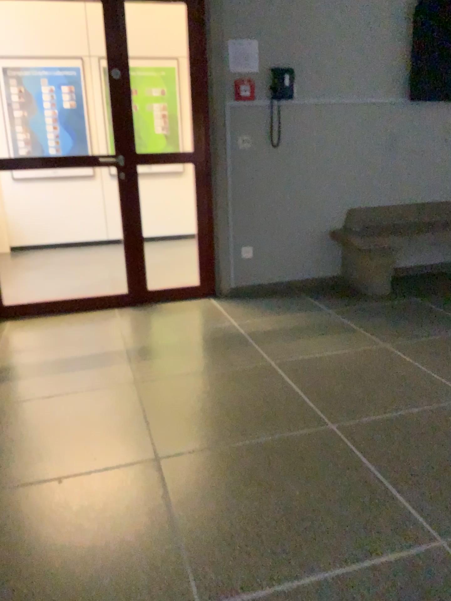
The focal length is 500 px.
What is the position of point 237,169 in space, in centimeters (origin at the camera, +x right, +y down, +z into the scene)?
(9, -93, 376)

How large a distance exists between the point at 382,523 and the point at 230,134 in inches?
113

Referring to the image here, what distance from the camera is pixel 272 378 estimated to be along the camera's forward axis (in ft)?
8.20

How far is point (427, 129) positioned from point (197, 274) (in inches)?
87.0

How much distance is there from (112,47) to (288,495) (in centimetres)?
303

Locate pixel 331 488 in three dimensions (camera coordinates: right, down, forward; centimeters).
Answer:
(36, 65, 169)

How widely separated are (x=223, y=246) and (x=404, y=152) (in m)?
1.67

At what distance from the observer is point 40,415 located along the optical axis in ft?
7.27

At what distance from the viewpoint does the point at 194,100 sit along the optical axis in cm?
361

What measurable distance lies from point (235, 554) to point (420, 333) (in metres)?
2.02

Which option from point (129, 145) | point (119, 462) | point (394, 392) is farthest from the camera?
point (129, 145)

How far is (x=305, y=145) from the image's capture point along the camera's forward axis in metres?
3.84

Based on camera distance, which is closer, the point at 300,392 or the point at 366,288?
the point at 300,392

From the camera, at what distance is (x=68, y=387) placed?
8.09 ft

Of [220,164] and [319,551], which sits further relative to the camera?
[220,164]

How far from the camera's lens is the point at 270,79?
3.62m

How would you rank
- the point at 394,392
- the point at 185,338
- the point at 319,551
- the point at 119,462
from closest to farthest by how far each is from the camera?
the point at 319,551 < the point at 119,462 < the point at 394,392 < the point at 185,338

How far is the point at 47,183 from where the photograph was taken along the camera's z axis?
3.47 metres

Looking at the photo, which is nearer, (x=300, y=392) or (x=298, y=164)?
(x=300, y=392)

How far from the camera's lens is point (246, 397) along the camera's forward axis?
232 centimetres

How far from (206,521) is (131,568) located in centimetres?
27

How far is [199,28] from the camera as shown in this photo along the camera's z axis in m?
3.48

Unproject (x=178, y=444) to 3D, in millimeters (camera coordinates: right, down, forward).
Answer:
(-179, 582, 1962)
